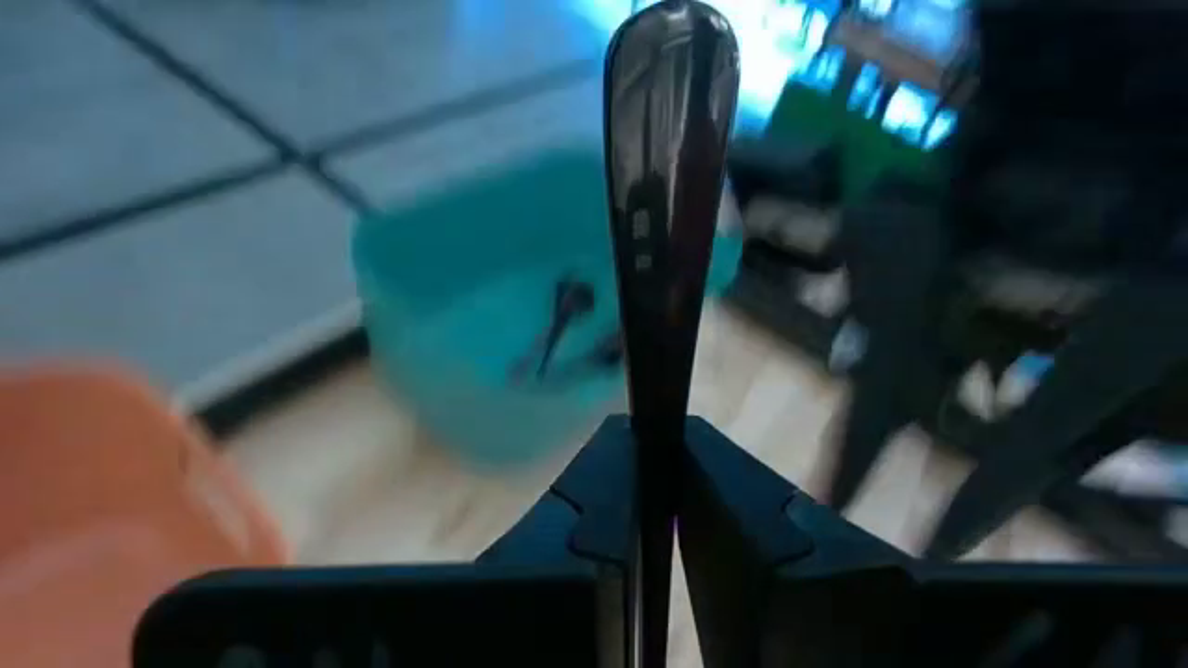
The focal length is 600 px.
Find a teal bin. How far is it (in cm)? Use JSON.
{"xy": [464, 258], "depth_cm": 48.1}
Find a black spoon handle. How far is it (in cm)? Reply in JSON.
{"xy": [671, 91], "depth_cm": 7.4}
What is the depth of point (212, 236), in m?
1.559
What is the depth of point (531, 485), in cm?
41.7
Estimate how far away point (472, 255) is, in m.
0.484
